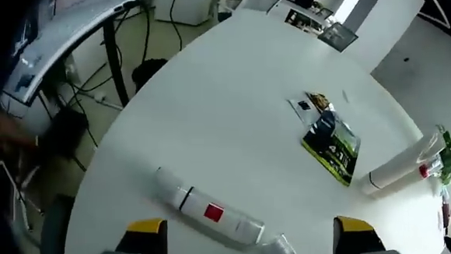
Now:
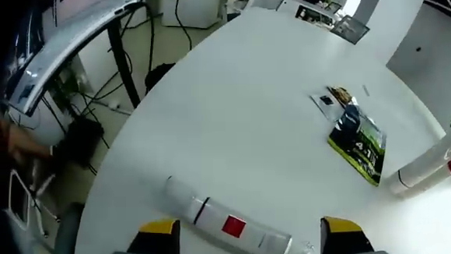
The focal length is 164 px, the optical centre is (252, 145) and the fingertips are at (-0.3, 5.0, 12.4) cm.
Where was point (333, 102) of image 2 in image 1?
[311, 107]
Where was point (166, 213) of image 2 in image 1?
[153, 200]
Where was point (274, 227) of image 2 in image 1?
[248, 213]
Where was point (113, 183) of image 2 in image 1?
[105, 173]
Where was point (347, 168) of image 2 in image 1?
[319, 168]
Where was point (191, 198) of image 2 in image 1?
[177, 188]
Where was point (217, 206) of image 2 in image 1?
[200, 195]
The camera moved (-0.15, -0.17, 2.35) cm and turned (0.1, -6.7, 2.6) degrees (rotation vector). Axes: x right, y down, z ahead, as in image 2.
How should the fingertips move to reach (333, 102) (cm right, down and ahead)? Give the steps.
In image 1: (311, 107)
Lens distortion: too large to triangulate
Depth by eye ≈ 27.7 cm
Right of the camera ≈ 15.6 cm
Down from the camera ≈ -8.2 cm
From the fingertips = (right, down, depth) - fingertips = (15.6, -8.2, 27.7) - (-0.3, 5.0, 12.4) = (15.9, -13.2, 15.3) cm
Between the fingers? no
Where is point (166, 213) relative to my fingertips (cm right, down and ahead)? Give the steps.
In image 1: (153, 200)
Lens distortion: too large to triangulate
Depth by eye ≈ 13.6 cm
Right of the camera ≈ -8.4 cm
Down from the camera ≈ 6.6 cm
From the fingertips = (right, down, depth) - fingertips = (-8.4, 6.6, 13.6) - (-0.3, 5.0, 12.4) = (-8.1, 1.6, 1.2) cm
Between the fingers? no
